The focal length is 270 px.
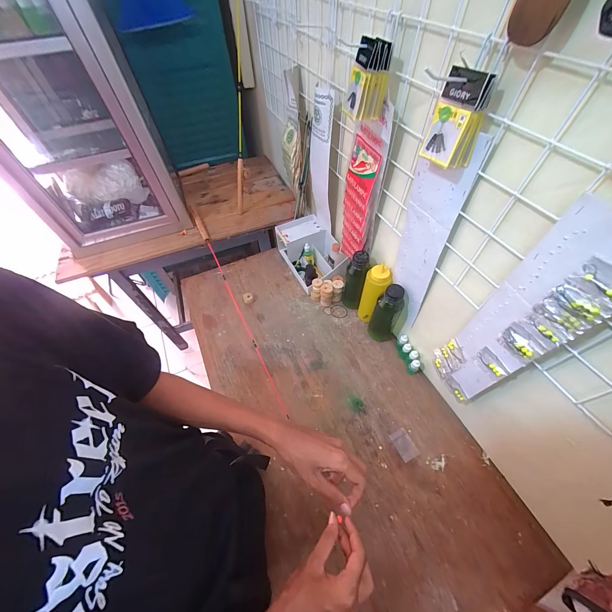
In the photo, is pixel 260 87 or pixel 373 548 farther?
pixel 260 87

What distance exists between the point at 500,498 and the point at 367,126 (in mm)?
753

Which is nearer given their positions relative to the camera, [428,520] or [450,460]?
[428,520]

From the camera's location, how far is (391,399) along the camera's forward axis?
641mm

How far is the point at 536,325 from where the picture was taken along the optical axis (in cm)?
33.6

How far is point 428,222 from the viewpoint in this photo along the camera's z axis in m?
0.46

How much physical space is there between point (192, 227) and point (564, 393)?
3.163 ft

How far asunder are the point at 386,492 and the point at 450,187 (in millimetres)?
565

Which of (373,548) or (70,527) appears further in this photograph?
(373,548)

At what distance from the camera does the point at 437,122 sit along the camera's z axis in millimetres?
345

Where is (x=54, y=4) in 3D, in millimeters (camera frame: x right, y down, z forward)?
(-452, -542, 480)

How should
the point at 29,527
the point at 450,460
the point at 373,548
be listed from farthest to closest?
1. the point at 450,460
2. the point at 373,548
3. the point at 29,527

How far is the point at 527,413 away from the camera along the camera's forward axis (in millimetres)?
437

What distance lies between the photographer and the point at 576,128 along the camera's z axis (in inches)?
10.32

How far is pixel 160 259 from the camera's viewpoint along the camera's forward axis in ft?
2.89

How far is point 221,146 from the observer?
3.600 feet

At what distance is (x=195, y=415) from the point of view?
38.4 cm

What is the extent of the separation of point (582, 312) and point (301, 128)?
0.75 metres

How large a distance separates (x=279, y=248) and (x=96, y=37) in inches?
24.21

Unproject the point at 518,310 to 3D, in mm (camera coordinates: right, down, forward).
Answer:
(283, 6, 355)

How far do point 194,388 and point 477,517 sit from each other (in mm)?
576

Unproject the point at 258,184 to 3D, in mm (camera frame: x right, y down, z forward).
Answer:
(-184, -473, 1036)

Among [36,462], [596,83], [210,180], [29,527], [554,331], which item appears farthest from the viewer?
[210,180]
